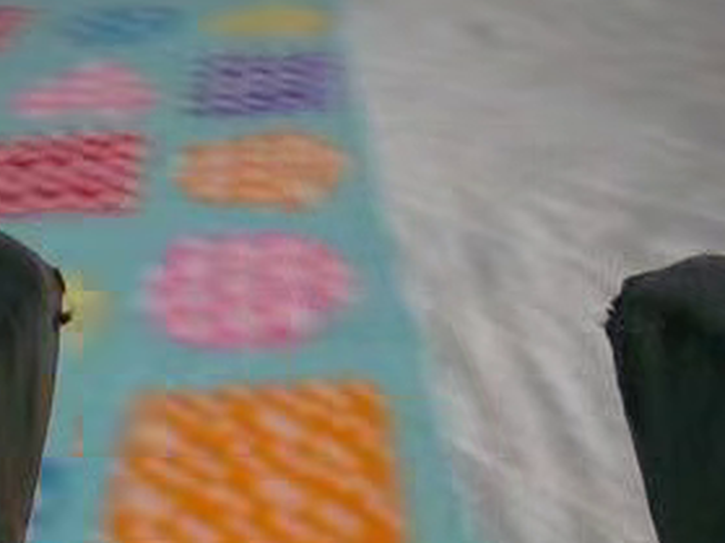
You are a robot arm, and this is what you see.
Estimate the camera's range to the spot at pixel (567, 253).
67.8 centimetres
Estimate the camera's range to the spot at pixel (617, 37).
101.9 centimetres
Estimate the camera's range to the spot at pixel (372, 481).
49.6 centimetres
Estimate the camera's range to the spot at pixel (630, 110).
87.3 centimetres
